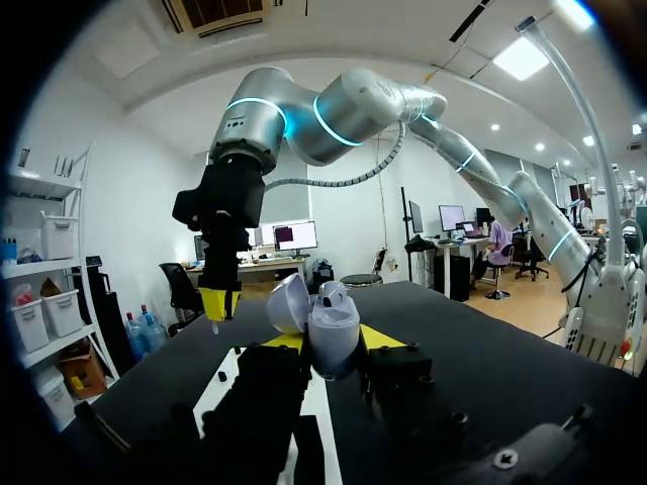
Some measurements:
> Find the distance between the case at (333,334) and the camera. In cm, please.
9.5
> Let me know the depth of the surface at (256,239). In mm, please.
2796
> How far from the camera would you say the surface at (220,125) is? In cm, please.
21.7
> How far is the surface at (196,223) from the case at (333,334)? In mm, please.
218
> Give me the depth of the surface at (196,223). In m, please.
0.219
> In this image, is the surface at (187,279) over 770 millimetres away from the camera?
yes
